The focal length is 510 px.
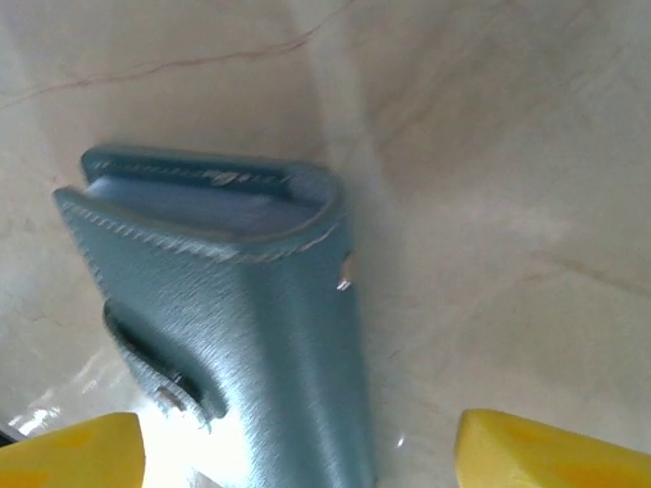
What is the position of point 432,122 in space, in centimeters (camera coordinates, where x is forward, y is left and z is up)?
(8.2, -1.7, 2.0)

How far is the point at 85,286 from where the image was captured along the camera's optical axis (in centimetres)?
16.5

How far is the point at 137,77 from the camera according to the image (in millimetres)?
105

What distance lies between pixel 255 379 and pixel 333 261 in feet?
0.099

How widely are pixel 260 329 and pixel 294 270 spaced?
0.046ft

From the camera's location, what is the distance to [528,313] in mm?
94

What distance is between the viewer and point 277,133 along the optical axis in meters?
0.097

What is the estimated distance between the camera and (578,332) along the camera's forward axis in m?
0.091

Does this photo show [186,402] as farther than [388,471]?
No

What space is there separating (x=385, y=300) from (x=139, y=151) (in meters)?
0.066

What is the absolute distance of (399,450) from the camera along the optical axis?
0.438ft

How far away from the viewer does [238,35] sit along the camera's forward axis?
89 mm

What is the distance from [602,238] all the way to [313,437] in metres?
0.067

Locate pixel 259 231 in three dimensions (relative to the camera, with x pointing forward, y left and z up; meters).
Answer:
(0.089, 0.012, 0.002)

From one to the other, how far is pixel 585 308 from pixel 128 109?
0.329ft

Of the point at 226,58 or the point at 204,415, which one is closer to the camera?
the point at 226,58

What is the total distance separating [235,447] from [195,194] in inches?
2.49

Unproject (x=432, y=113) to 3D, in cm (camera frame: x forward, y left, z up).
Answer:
(8.2, -1.7, 2.1)

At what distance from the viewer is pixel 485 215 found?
3.43 inches

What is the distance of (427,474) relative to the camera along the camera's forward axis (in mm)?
134

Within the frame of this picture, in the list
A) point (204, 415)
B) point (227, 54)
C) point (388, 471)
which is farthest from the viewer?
point (388, 471)

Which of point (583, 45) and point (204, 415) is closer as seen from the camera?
point (583, 45)

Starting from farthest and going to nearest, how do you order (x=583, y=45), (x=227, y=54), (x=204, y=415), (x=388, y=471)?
1. (x=388, y=471)
2. (x=204, y=415)
3. (x=227, y=54)
4. (x=583, y=45)
